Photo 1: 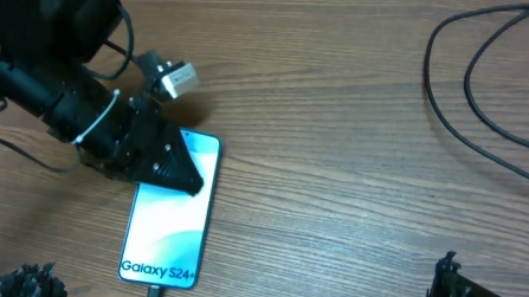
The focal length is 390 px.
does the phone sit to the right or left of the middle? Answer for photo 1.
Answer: left
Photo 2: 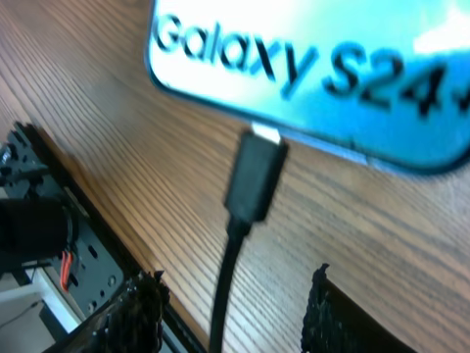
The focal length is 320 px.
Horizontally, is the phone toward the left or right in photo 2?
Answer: right
